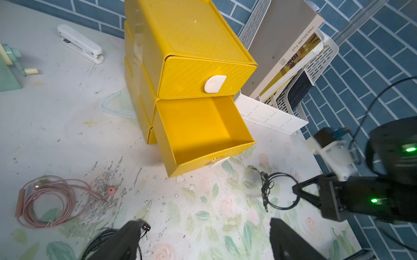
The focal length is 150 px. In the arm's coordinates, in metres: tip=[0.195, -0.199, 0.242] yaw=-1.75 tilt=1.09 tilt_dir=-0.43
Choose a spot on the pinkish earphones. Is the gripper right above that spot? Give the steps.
Pinkish earphones: pixel (49, 202)
Going straight down, the gripper lands at: (149, 232)
Gap right in the picture ≈ -0.163 m
Gap up in the picture ≈ 0.038 m
Picture right, in the arm's axes = (cos(yaw), sin(yaw)) = (cos(-1.75), sin(-1.75)) = (-0.178, -0.984)
Picture up, in the arm's axes = (-sin(yaw), cos(yaw)) = (0.984, -0.178)
Move = gap right × picture right + gap up × picture up = -0.163 × (-0.178, -0.984) + 0.038 × (0.984, -0.178) = (0.066, 0.154) m
New position = tip + move = (0.195, -0.199) + (0.066, 0.154) = (0.261, -0.045) m
Length of the move = √(0.066² + 0.154²) = 0.168 m
Lined up (within 0.02 m)? 0.168 ≥ 0.02, so no
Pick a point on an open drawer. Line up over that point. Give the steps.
Open drawer: pixel (198, 131)
Going straight down, the gripper lands at: (149, 232)
Gap right in the picture ≈ 0.058 m
Gap up in the picture ≈ 0.178 m
Picture right, in the arm's axes = (cos(yaw), sin(yaw)) = (cos(-1.75), sin(-1.75)) = (-0.178, -0.984)
Picture up, in the arm's axes = (-sin(yaw), cos(yaw)) = (0.984, -0.178)
Move = gap right × picture right + gap up × picture up = 0.058 × (-0.178, -0.984) + 0.178 × (0.984, -0.178) = (0.165, -0.089) m
New position = tip + move = (0.195, -0.199) + (0.165, -0.089) = (0.360, -0.288) m
Length of the move = √(0.165² + (-0.089)²) = 0.187 m
Lined up to begin with (within 0.02 m)? 0.187 ≥ 0.02, so no
